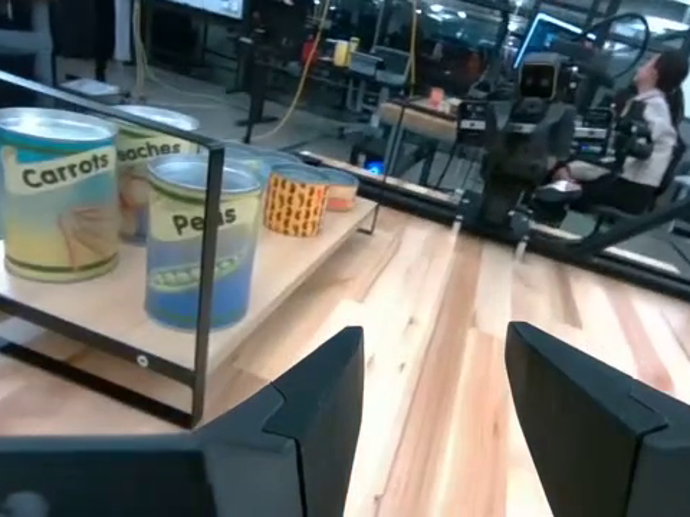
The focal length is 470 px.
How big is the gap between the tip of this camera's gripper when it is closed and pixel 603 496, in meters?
0.050

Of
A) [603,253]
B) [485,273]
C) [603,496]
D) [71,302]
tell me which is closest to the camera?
[603,496]

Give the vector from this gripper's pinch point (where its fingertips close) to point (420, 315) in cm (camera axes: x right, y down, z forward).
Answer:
(5.8, 3.9, 37.4)

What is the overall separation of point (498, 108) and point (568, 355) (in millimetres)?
530

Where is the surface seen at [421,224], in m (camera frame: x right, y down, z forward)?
(0.124, -0.054, 0.737)

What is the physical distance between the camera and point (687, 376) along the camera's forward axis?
1.546ft

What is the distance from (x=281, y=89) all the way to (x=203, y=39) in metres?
1.250

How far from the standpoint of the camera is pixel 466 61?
398.0 cm

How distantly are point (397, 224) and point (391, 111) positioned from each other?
4.788ft

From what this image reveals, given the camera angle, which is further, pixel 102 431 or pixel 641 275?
pixel 641 275

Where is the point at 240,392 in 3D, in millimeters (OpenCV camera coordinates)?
(-73, 95, 336)

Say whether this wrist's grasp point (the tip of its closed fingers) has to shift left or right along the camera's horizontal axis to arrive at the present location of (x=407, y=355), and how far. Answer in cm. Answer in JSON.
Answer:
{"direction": "right", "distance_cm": 3.5}

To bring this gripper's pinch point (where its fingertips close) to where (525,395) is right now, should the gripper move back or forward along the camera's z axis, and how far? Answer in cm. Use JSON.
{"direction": "back", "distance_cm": 1.8}

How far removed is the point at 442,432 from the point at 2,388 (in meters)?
0.286

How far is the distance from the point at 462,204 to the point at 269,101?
14.339ft

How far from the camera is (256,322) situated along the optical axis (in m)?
0.347

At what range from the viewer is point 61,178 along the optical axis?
304 millimetres

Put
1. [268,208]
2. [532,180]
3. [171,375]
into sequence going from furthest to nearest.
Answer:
[532,180], [268,208], [171,375]

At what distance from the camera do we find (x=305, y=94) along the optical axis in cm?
476.5

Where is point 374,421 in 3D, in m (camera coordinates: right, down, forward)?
(0.022, 0.118, 0.334)

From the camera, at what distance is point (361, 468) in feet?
0.966

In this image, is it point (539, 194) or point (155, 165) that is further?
point (539, 194)

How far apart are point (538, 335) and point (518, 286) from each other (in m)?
0.538

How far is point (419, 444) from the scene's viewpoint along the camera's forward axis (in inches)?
12.64

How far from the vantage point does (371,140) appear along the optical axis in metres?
2.906

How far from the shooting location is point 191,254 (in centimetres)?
28.5
